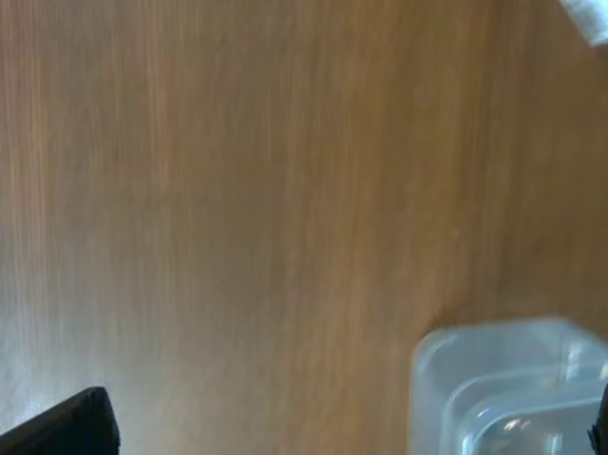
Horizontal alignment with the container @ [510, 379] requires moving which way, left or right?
right
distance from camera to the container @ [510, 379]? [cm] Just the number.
23.0
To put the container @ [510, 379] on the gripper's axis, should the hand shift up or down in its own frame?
down
